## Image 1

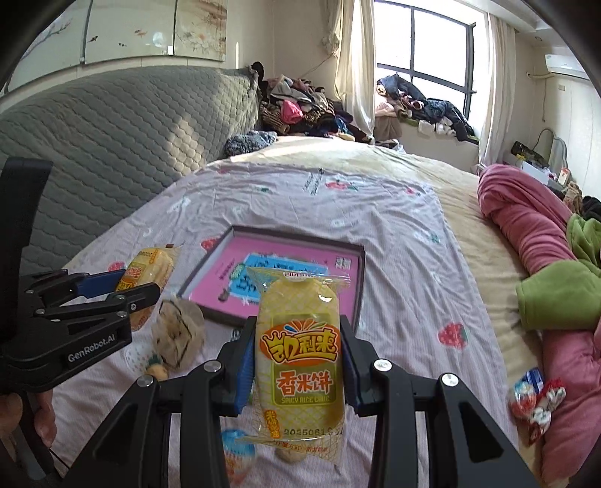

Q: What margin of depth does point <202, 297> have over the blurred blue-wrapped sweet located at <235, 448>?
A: 0.228 m
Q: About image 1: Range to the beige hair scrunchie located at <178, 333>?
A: 0.300 m
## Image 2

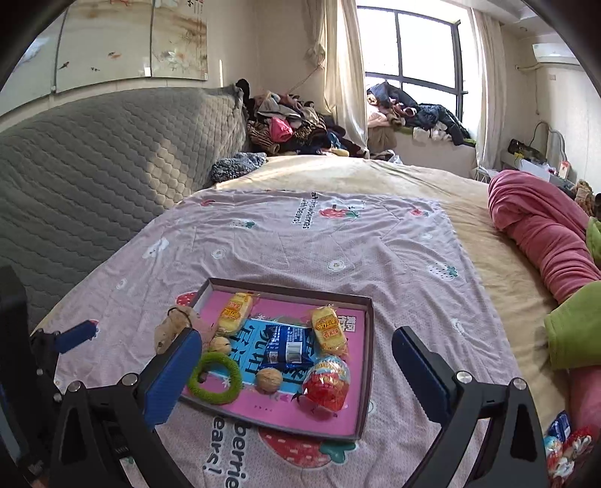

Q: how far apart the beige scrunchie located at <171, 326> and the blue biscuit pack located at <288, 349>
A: 0.172 m
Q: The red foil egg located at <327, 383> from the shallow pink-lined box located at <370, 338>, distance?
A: 0.109 m
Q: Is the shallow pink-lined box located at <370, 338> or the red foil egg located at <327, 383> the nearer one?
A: the red foil egg
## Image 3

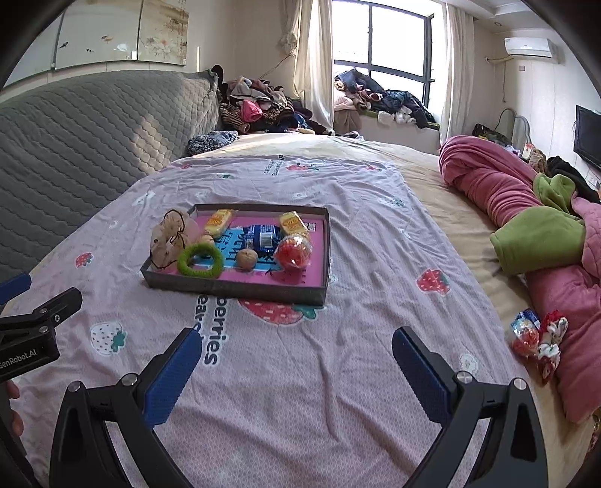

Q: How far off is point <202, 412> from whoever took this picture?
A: 0.180 m
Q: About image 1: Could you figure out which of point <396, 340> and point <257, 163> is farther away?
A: point <257, 163>
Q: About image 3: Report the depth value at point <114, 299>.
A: 0.293 m
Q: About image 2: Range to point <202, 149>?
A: 1.041 m
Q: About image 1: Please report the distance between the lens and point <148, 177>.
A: 0.731 m
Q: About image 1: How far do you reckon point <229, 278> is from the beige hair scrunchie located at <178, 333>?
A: 0.158 m
